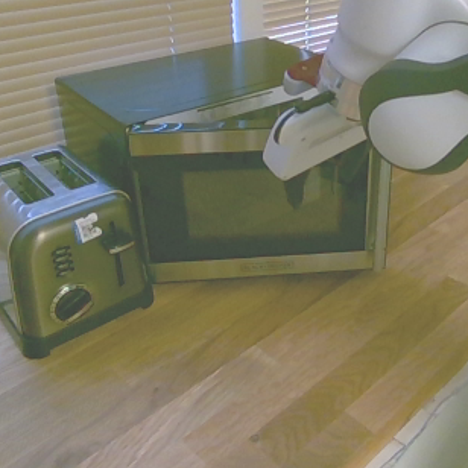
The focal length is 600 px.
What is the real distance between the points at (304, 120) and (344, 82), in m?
0.055
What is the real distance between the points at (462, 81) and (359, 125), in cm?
24.6
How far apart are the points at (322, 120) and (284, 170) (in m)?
0.068
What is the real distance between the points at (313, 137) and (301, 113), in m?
0.041
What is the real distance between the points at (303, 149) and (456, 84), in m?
0.224
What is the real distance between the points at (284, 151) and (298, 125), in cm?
3.2
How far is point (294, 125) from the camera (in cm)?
59.6
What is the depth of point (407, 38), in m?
0.535
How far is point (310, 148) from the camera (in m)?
0.627
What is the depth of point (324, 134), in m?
0.630
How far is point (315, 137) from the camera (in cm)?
62.2
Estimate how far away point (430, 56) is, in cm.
46.9
